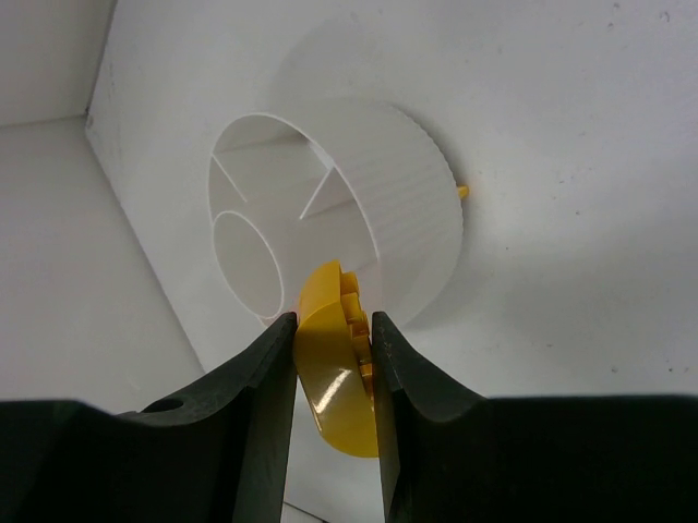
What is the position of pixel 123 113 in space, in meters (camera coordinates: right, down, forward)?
(-0.299, -0.198, 0.561)

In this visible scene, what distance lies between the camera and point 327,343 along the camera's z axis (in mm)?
128

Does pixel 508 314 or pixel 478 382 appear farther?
pixel 478 382

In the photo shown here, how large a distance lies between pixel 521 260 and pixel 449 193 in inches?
2.43

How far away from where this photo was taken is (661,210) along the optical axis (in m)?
0.191

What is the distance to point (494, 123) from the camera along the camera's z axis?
0.750 feet

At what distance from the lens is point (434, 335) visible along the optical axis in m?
0.319

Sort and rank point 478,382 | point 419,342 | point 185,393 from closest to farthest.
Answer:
point 185,393
point 478,382
point 419,342

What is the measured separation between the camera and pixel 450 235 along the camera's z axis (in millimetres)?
232

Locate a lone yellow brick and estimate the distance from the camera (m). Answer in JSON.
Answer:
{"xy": [336, 381], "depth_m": 0.133}

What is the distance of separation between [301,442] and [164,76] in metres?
0.465

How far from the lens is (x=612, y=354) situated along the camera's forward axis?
0.231 metres

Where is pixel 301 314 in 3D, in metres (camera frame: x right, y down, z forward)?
(-0.015, 0.016, 0.135)

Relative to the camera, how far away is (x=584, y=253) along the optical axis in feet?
0.729

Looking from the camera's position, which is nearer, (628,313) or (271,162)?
(628,313)

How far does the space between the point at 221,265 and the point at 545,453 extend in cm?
23.5

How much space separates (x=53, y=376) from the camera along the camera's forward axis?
2.031 feet

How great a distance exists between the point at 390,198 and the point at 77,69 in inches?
22.42
